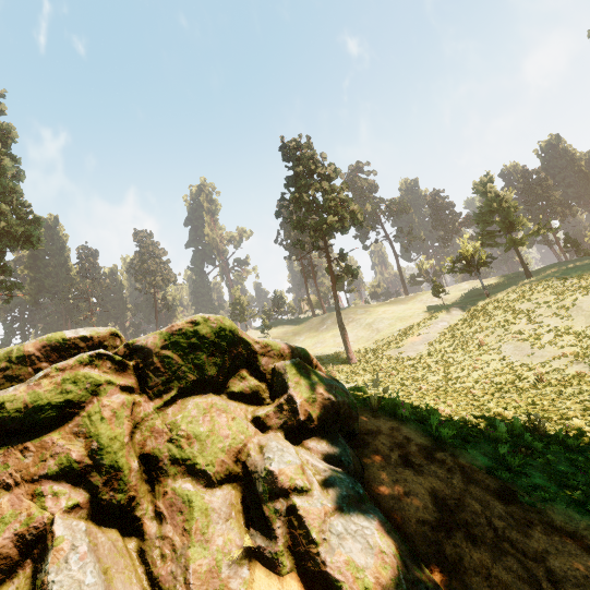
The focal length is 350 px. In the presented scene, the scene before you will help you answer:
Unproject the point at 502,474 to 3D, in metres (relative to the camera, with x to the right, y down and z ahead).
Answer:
(3.83, 3.33, 6.73)

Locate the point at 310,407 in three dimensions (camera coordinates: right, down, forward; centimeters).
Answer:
(24, 185, 585)

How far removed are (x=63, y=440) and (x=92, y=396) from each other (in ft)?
1.88

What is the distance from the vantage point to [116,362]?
5066mm

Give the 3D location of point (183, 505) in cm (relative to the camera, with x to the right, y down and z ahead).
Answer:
(-142, 266, 448)

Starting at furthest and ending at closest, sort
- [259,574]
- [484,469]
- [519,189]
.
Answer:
[519,189]
[484,469]
[259,574]

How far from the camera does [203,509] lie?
447 centimetres

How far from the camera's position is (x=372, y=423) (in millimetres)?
7474

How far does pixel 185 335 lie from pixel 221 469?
6.54 feet

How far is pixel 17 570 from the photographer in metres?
3.78

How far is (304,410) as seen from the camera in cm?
578

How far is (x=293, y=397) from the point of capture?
19.2 ft

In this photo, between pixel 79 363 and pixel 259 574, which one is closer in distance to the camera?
pixel 259 574

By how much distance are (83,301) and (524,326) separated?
79139 millimetres

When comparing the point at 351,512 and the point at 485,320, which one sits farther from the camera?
the point at 485,320

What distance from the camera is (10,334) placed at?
76007 millimetres

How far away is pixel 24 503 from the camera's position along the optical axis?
4.00 metres

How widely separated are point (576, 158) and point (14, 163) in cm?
9185

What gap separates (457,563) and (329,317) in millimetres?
50738

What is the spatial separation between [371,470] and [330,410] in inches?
42.9

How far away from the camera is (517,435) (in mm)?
9790

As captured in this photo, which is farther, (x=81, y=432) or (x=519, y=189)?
(x=519, y=189)

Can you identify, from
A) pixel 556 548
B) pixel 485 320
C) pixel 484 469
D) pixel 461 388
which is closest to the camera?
pixel 556 548
